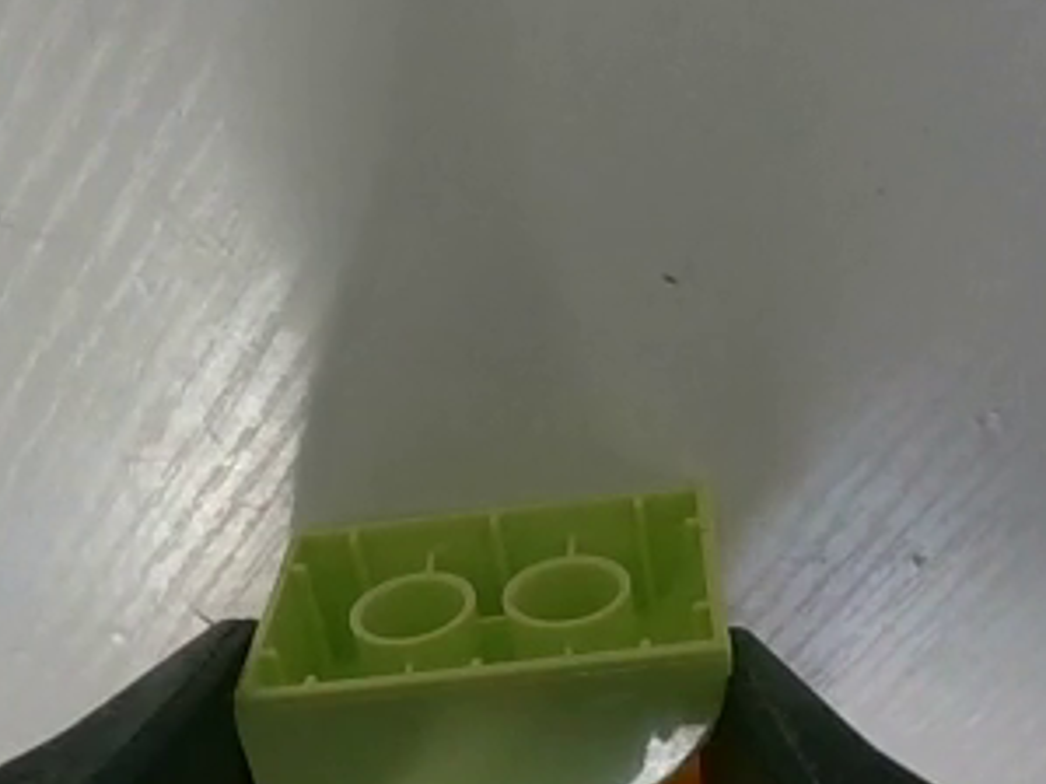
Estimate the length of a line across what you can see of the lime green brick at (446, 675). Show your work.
Physical size ≈ 4.3 cm
Opposite edges: (238, 701), (724, 642)
Size in the image = sqrt((724 - 238)^2 + (701 - 642)^2) = 490 px
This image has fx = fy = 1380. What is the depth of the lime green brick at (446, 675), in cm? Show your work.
Depth = focal length * physical size / size in the image = 1380 * 4.3 / 490 = 12.1 cm
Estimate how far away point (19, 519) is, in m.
0.158
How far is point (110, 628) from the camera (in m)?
0.165
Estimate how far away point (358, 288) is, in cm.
14.2
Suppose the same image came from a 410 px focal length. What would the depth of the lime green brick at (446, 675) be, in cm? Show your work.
Depth = focal length * physical size / size in the image = 410 * 4.3 / 490 = 3.6 cm
